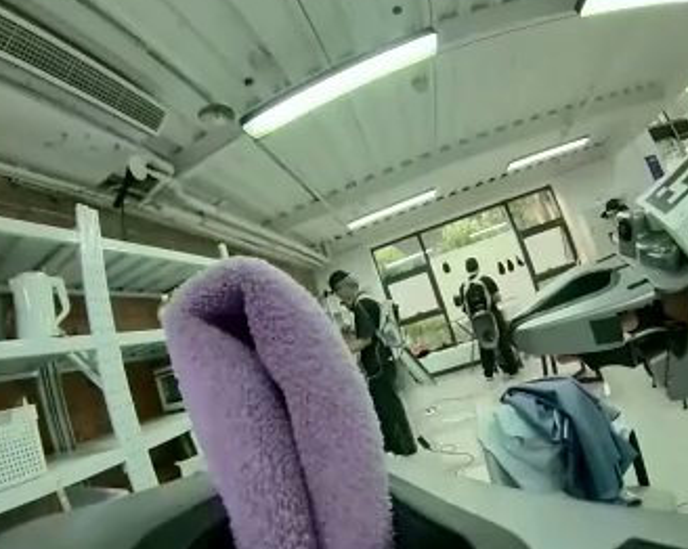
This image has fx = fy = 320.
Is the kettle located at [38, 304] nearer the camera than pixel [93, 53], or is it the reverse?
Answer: kettle located at [38, 304]
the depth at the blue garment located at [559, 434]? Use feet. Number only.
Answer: 2.6
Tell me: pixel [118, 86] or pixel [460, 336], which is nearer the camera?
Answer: pixel [118, 86]
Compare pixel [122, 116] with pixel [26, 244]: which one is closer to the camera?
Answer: pixel [26, 244]
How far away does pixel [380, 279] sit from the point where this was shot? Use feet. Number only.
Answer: 17.4
